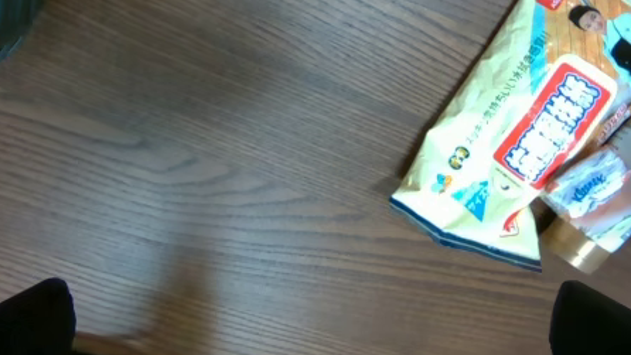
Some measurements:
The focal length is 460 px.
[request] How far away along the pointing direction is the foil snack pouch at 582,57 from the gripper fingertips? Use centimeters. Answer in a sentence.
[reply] The axial distance from the jaws to the foil snack pouch at 582,57 is 25.8 centimeters.
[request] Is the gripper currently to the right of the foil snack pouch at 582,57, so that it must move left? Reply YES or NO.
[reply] NO
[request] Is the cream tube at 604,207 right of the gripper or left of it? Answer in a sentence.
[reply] Aligning the TCP with the cream tube at 604,207 requires a shift to the right.
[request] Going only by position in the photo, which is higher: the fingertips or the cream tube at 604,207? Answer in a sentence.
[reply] In the photo, the cream tube at 604,207 appears higher than the fingertips.
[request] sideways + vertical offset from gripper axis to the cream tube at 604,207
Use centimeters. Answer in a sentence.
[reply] The alignment correction needed for the cream tube at 604,207 in the gripper's frame is 23.2 centimeters right and 12.9 centimeters down.
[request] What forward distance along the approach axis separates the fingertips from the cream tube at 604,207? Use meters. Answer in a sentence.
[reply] The approach depth from the fingertips to the cream tube at 604,207 is about 0.227 meters.
